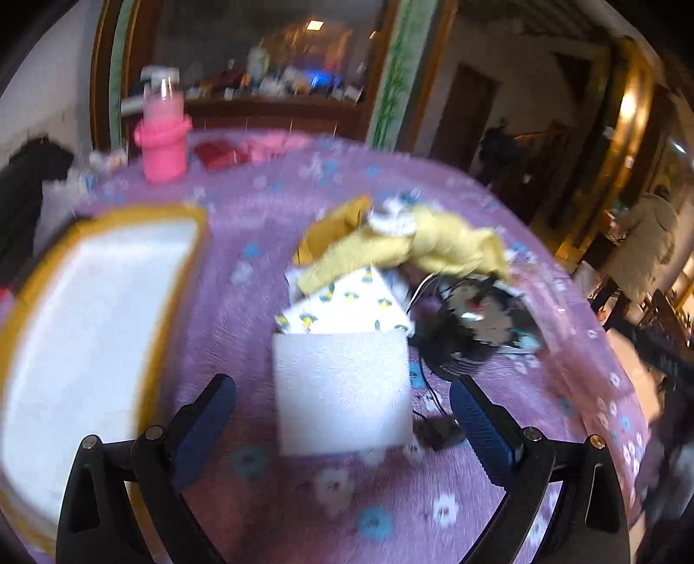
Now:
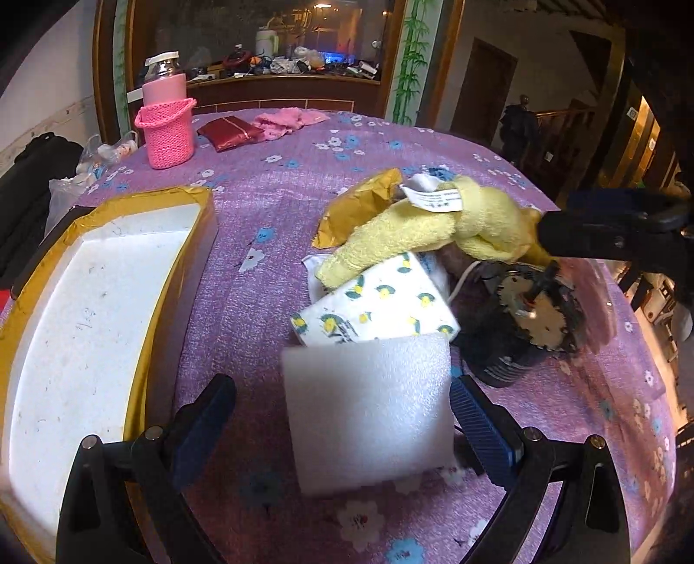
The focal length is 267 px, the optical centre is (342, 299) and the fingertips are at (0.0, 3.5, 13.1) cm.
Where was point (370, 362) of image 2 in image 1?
[338, 350]
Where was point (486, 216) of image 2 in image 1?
[436, 238]
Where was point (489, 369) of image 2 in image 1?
[444, 365]
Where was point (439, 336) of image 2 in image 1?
[397, 333]
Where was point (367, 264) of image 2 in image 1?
[336, 275]
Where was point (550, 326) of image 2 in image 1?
[496, 327]
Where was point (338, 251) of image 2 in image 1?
[314, 265]
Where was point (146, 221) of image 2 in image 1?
[144, 233]
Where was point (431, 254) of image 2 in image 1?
[394, 269]
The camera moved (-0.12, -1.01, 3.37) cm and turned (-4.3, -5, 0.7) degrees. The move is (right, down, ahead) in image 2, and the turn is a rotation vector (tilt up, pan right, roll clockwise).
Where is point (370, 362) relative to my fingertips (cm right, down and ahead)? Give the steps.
Match in image 1: (338, 350)
Lens distortion: small
With the camera's turn undone = (338, 350) rotated by (4.3, 5, -0.7) degrees = (362, 329)
Shift in y = 329 − 362 = -33 px
Pixels from centre = 329 − 299 = 30 px
Depth = (focal length × move down − pixels from centre × move ahead) ÷ shift = (267 × (-1.01) − 30 × 3.37) ÷ (-33) = (-269.67 − 101.1) ÷ (-33) = -370.77 ÷ (-33) = 11.2 cm
Right of the camera = (x − centre x) × depth ÷ focal length = (370 − 342) × 11.2 ÷ 267 = 1.2 cm
Down from the camera = (y − centre y) × depth ÷ focal length = (362 − 299) × 11.2 ÷ 267 = 2.6 cm
From the fingertips = (right, down, depth) − fingertips = (1.2, 2.6, 11.2) − (0.0, 3.5, 13.1) = (1.2, -0.9, -1.9) cm
If I closed now, would that point be between the fingertips? maybe
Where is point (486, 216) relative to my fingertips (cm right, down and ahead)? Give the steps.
Match in image 1: (436, 238)
Lens distortion: too large to triangulate
Depth by eye ≈ 13.0 cm
Right of the camera ≈ 8.1 cm
Down from the camera ≈ -4.7 cm
From the fingertips = (right, down, depth) − fingertips = (8.1, -4.7, 13.0) − (0.0, 3.5, 13.1) = (8.1, -8.2, -0.1) cm
If I closed now, would that point be between the fingertips? no
